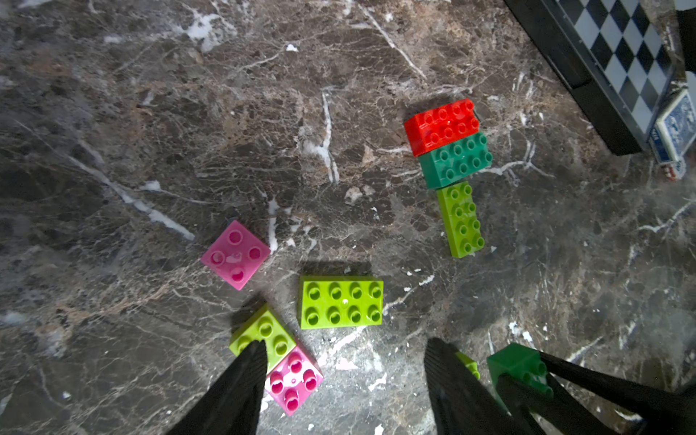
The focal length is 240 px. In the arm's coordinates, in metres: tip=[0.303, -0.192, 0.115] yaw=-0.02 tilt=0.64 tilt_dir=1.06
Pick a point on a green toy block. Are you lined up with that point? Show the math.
Green toy block: pixel (339, 301)
Going straight down, the gripper lands at: (304, 297)
Offset right in the picture ≈ 0.026 m
Offset up in the picture ≈ -0.004 m
Picture right, in the arm's axes = (cos(yaw), sin(yaw)) = (cos(-0.02), sin(-0.02)) = (1.000, -0.020)
Picture up, in the arm's axes = (-sin(yaw), cos(yaw)) = (0.020, 1.000)
Move = offset right · picture right + offset up · picture up = 0.026 · (1.000, -0.020) + (-0.004) · (0.020, 1.000) = (0.026, -0.005) m
Goal = tip + move = (0.303, -0.192) + (0.026, -0.005) = (0.329, -0.197) m
Distance to move = √(0.026² + (-0.005)²) = 0.026 m
Lined up (within 0.02 m)? 0.026 ≥ 0.02, so no
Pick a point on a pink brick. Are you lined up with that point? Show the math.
Pink brick: pixel (237, 252)
Going straight down, the gripper lands at: (304, 297)
Offset right in the picture ≈ -0.045 m
Offset up in the picture ≈ 0.031 m
Picture right, in the arm's axes = (cos(yaw), sin(yaw)) = (cos(-0.02), sin(-0.02)) = (1.000, -0.020)
Picture up, in the arm's axes = (-sin(yaw), cos(yaw)) = (0.020, 1.000)
Move = offset right · picture right + offset up · picture up = -0.045 · (1.000, -0.020) + 0.031 · (0.020, 1.000) = (-0.044, 0.032) m
Goal = tip + move = (0.303, -0.192) + (-0.044, 0.032) = (0.259, -0.160) m
Distance to move = √((-0.044)² + 0.032²) = 0.054 m
Lined up (within 0.02 m)? 0.054 ≥ 0.02, so no
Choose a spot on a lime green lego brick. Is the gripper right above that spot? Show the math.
Lime green lego brick: pixel (262, 327)
Going straight down, the gripper lands at: (304, 297)
Offset right in the picture ≈ -0.029 m
Offset up in the picture ≈ -0.016 m
Picture right, in the arm's axes = (cos(yaw), sin(yaw)) = (cos(-0.02), sin(-0.02)) = (1.000, -0.020)
Picture up, in the arm's axes = (-sin(yaw), cos(yaw)) = (0.020, 1.000)
Move = offset right · picture right + offset up · picture up = -0.029 · (1.000, -0.020) + (-0.016) · (0.020, 1.000) = (-0.029, -0.015) m
Goal = tip + move = (0.303, -0.192) + (-0.029, -0.015) = (0.274, -0.207) m
Distance to move = √((-0.029)² + (-0.015)²) = 0.033 m
Lined up (within 0.02 m)? 0.033 ≥ 0.02, so no
